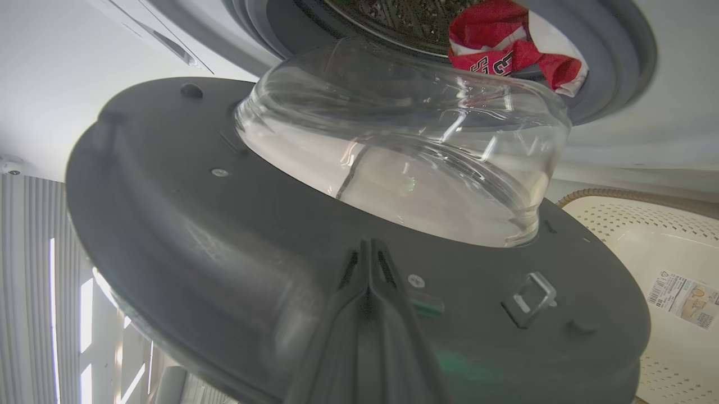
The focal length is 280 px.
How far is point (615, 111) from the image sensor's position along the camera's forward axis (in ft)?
0.840

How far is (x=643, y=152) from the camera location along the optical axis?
29.4 cm
